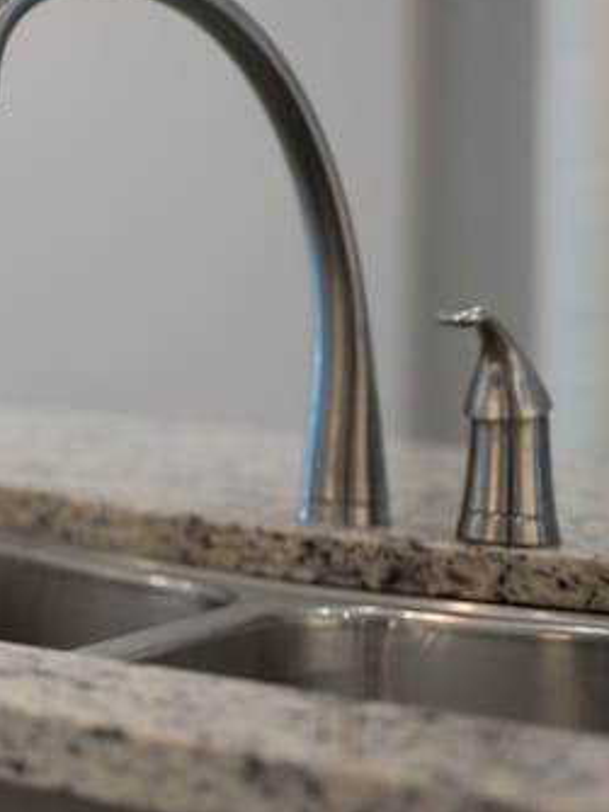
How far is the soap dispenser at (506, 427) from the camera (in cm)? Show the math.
Edge pixels: (488, 309), (507, 547)
True span ~ 13.1 cm
Span in the image = sqrt((507 - 488)**2 + (547 - 309)**2) = 239 px
Focal length ~ 3530 px
Distance from the camera = focal length * true span / span in the image = 3530 * 13.1 / 239 = 193.5 cm
